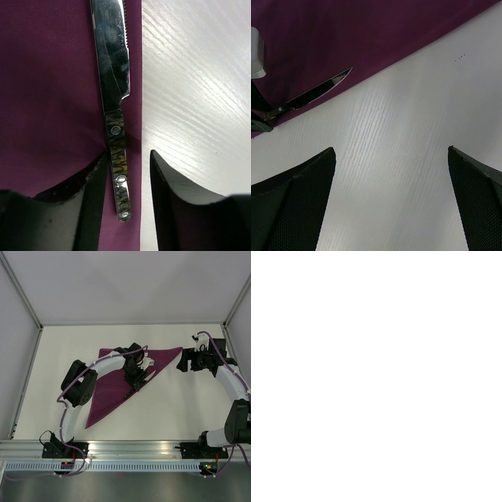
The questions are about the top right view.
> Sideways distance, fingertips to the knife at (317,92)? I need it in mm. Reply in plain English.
Seen from the wrist camera, the knife at (317,92) is offset from the fingertips by 109 millimeters to the left.
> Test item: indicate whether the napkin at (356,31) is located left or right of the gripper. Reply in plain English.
Relative to the gripper, the napkin at (356,31) is on the left.
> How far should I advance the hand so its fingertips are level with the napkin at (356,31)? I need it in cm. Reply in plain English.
To be level with the napkin at (356,31), the gripper must still advance 20.0 centimeters.
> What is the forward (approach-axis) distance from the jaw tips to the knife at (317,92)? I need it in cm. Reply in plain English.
Ignoring sideways offset, the knife at (317,92) is ahead of the fingertips along the gripper's axis by 15.4 centimeters.
